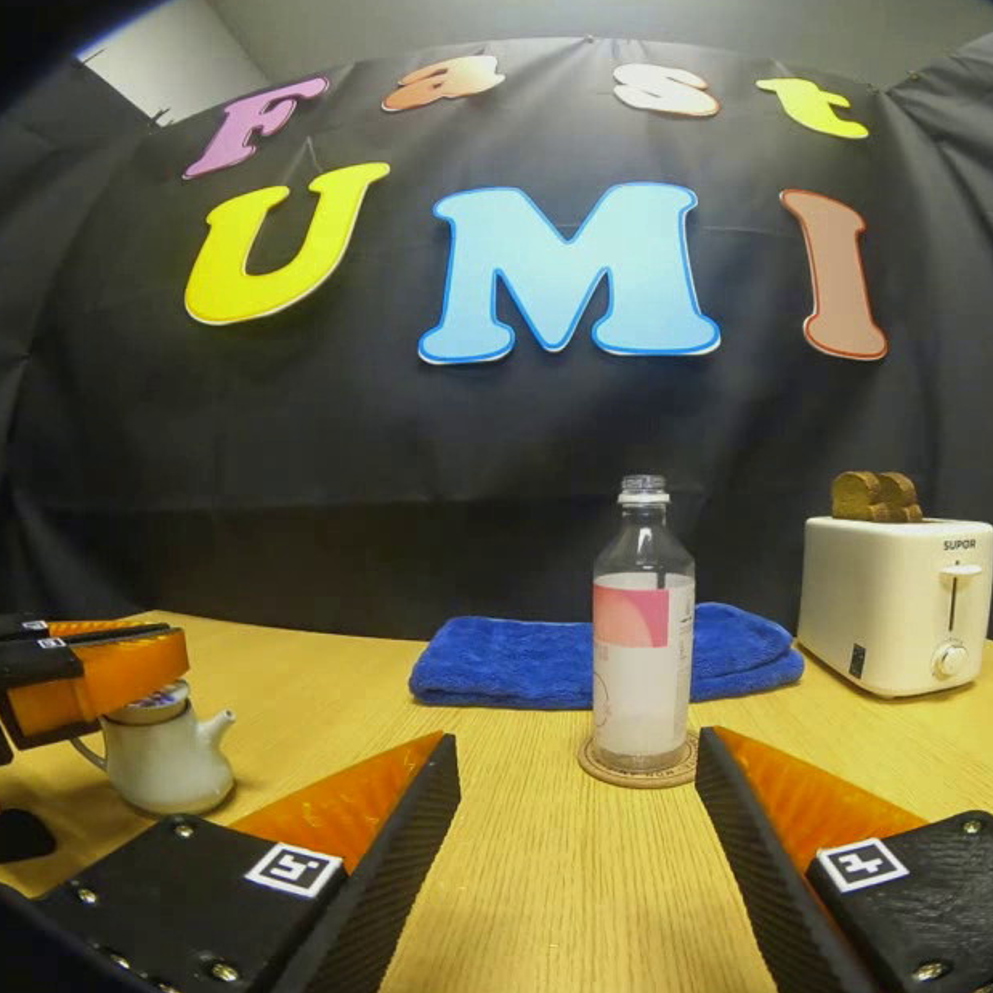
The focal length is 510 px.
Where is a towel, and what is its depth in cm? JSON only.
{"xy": [496, 661], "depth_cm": 42.6}
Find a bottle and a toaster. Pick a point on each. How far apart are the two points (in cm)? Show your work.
Bottle: at (645, 568), depth ≈ 26.9 cm
Toaster: at (895, 589), depth ≈ 33.9 cm
Offset across the image ≈ 21.8 cm
Depth offset = 33.9 - 26.9 = 7.0 cm
Straight-line distance = sqrt(offset across the image^2 + depth offset^2) = sqrt(21.8^2 + 7.0^2) = 22.9 cm
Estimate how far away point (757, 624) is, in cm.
45.9
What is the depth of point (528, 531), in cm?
57.3
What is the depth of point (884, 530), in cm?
35.7
